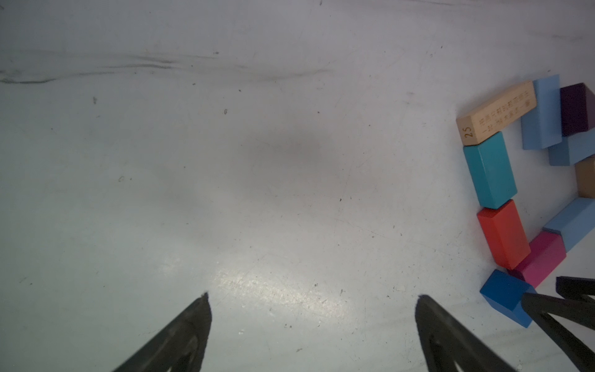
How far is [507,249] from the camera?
0.195 meters

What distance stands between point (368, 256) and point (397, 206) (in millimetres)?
47

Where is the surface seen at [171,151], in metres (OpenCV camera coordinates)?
(-0.084, -0.021, 0.133)

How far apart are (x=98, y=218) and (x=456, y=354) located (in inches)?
7.39

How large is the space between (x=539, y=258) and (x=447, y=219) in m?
0.108

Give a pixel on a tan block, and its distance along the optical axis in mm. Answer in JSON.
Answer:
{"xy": [496, 112], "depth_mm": 178}

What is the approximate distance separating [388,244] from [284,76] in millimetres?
152

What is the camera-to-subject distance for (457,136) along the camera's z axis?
187mm

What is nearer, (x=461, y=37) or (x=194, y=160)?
(x=194, y=160)

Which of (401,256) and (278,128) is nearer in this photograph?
(278,128)

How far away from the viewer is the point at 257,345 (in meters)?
0.162

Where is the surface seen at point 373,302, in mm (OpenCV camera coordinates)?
(62, 97, 184)

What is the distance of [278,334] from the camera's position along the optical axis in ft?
0.543

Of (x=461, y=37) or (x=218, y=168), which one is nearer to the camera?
(x=218, y=168)

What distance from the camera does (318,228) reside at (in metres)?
0.164

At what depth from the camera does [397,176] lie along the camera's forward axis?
17.6cm

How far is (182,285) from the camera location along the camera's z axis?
0.144 meters

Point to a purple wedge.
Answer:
(576,108)

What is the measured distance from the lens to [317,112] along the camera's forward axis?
0.504 feet
